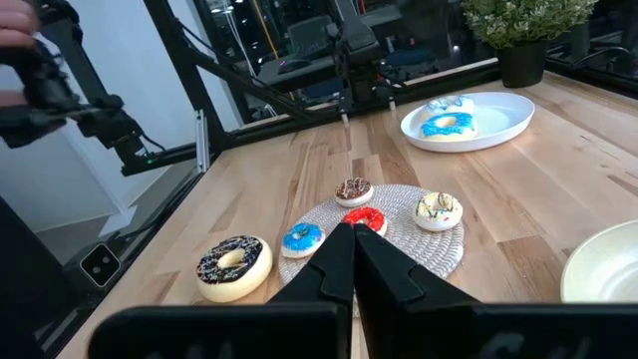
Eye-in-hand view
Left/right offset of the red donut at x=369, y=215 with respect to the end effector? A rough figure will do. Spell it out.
Right four centimetres
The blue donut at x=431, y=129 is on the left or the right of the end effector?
Right
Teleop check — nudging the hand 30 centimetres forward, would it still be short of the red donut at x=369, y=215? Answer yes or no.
No
